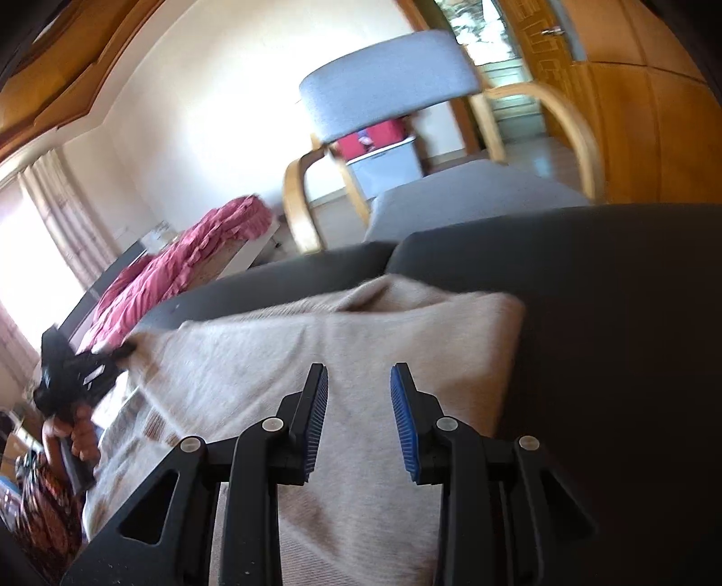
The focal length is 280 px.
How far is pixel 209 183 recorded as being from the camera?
2.66 metres

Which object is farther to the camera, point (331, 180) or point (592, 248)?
point (331, 180)

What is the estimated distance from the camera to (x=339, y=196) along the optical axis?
2.57 metres

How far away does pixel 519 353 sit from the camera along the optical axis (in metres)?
0.15

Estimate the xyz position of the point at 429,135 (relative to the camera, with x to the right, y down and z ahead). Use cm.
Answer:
(64.2, -146.0, 204.2)

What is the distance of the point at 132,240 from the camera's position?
8.897ft

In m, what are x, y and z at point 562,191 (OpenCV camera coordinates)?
(0.379, -0.205, 0.376)

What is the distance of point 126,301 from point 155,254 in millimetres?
2051

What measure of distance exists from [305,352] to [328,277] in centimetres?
13.8

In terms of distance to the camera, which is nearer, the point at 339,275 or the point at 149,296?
the point at 339,275

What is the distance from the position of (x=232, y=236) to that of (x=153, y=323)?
1.25 m

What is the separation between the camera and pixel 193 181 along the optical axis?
2.66m

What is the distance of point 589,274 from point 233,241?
1886 millimetres

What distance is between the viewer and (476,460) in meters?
0.06

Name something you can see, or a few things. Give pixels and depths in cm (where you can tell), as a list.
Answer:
- sweater (343,351): 19.4 cm
- pink cover (189,266): 133.6 cm
- cushion (609,316)

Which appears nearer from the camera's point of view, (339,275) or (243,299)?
(339,275)

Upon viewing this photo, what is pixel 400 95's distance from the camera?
1.880 ft

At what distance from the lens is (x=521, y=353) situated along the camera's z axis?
154 mm
